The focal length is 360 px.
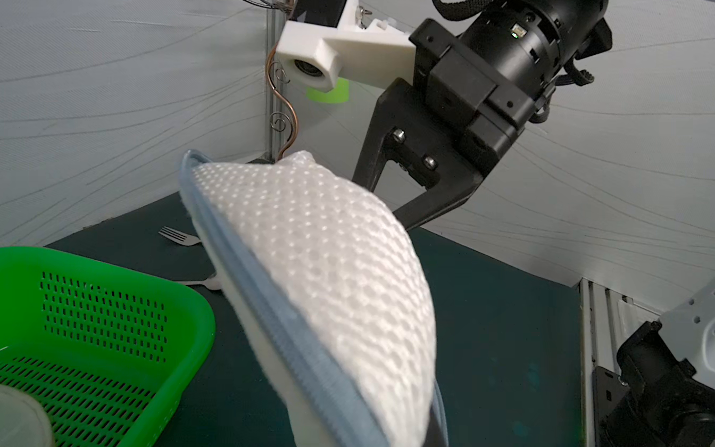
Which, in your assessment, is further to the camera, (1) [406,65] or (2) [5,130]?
(2) [5,130]

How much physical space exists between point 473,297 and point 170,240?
1.551 feet

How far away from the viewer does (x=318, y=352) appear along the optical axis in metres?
0.07

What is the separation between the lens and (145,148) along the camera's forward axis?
0.64 meters

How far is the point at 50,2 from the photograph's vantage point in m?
0.46

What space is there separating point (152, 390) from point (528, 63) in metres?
0.43

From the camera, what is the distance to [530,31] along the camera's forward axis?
0.17 metres

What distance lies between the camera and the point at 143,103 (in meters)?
0.61

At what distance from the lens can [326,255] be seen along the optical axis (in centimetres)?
7.6

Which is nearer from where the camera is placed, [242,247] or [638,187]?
[242,247]

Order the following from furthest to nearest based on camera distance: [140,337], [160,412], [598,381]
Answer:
[598,381]
[140,337]
[160,412]

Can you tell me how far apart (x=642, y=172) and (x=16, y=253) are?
0.80 meters

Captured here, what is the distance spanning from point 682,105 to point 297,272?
25.53 inches

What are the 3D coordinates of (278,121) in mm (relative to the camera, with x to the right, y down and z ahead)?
(-177, -224, 846)

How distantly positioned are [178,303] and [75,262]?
0.11 metres

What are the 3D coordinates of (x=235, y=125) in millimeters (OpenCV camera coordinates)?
(-253, -198, 789)

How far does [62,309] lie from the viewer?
15.75 inches

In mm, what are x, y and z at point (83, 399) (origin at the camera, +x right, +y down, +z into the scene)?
(-252, 153, 375)

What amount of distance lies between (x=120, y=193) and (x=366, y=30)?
595 mm

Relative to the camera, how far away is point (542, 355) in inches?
19.09

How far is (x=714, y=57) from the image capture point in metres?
0.43

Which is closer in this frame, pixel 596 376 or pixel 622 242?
pixel 596 376

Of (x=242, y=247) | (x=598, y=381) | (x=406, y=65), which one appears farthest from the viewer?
(x=598, y=381)
